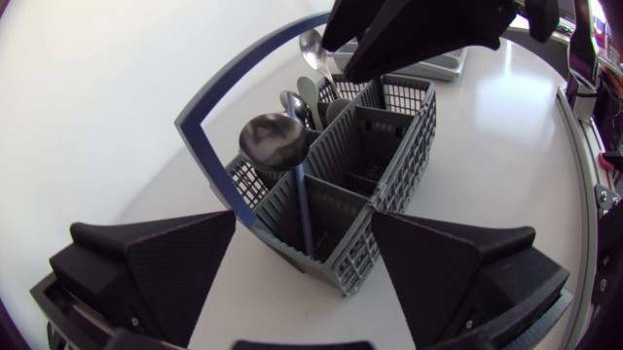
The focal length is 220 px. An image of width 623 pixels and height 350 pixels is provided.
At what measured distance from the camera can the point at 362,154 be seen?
0.258m

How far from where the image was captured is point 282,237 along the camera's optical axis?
0.620 feet

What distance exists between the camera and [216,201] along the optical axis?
37.1cm

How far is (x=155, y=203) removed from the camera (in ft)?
1.462

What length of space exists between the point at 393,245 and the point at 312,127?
21.3cm

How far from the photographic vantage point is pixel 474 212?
196mm

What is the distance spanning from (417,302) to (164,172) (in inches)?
25.56

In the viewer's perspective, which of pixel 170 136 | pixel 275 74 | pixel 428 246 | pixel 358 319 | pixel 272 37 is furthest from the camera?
pixel 275 74

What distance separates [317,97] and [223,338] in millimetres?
323

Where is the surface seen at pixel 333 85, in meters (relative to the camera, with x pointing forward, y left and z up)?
(0.289, -0.042, 0.101)

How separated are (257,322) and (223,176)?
18.9cm

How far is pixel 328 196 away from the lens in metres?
0.177

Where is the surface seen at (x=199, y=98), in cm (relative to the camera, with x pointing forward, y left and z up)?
(10.8, 5.6, 3.3)

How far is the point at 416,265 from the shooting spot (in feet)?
0.215

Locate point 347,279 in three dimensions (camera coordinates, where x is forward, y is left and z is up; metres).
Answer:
(0.140, -0.032, -0.088)

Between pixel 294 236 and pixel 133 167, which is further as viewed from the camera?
pixel 133 167

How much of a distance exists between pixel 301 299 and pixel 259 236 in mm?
116

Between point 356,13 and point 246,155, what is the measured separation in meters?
0.125

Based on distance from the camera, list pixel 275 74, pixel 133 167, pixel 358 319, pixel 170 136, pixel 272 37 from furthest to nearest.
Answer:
1. pixel 275 74
2. pixel 170 136
3. pixel 133 167
4. pixel 358 319
5. pixel 272 37

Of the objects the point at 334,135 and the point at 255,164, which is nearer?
the point at 255,164

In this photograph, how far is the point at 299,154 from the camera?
14.5 cm

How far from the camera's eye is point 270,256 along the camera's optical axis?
259mm

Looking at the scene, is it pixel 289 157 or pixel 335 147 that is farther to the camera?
pixel 335 147
